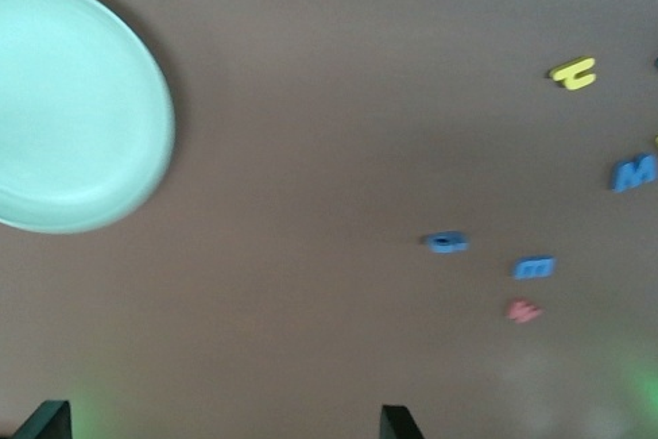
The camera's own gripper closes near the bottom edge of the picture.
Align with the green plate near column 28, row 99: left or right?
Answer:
left
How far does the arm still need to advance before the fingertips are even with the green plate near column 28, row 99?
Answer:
25.0 cm
